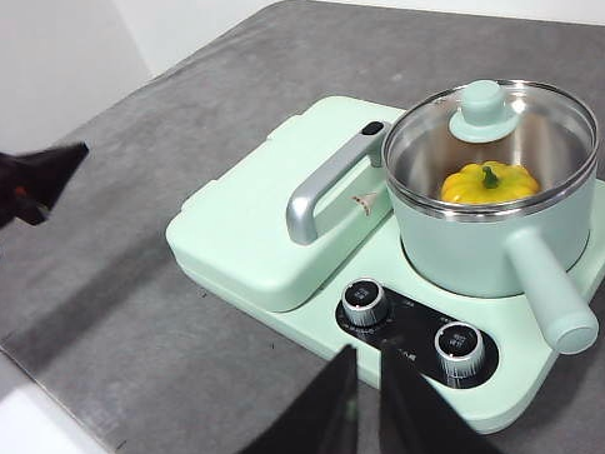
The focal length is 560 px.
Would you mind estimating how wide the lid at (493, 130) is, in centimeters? Around 10.0 centimeters across.
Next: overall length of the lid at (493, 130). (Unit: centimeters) It's about 15.2 centimeters long.
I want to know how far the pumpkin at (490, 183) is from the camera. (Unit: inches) Roughly 16.6 inches from the viewpoint.
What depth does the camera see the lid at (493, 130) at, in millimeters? The lid at (493, 130) sits about 392 millimeters away.
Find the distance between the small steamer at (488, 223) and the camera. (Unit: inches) 14.7 inches or so.
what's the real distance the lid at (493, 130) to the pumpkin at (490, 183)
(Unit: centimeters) That's roughly 4.6 centimeters.
